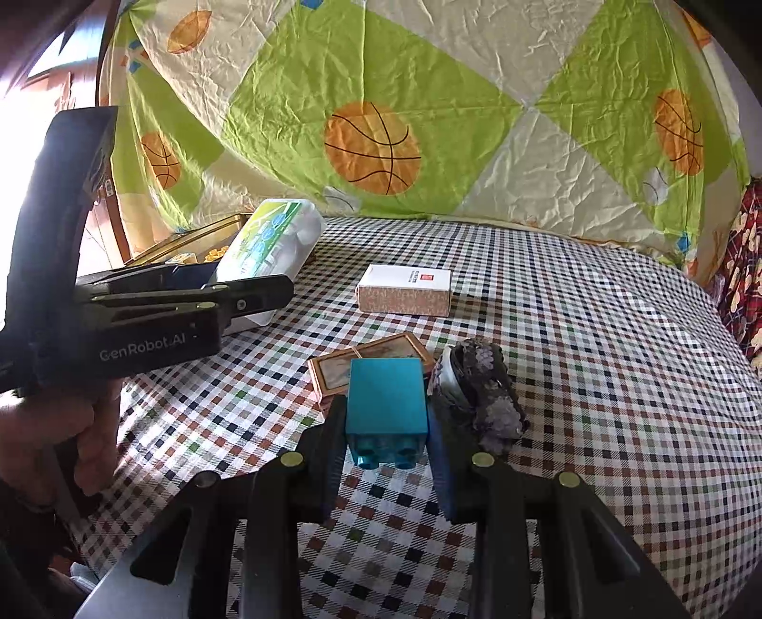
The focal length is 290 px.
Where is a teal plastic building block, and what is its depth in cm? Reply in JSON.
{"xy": [387, 422], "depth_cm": 10.4}
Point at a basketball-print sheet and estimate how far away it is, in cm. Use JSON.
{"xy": [580, 119], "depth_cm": 27.3}
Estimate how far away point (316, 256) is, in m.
0.362
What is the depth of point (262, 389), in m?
0.179
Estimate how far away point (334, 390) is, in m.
0.157
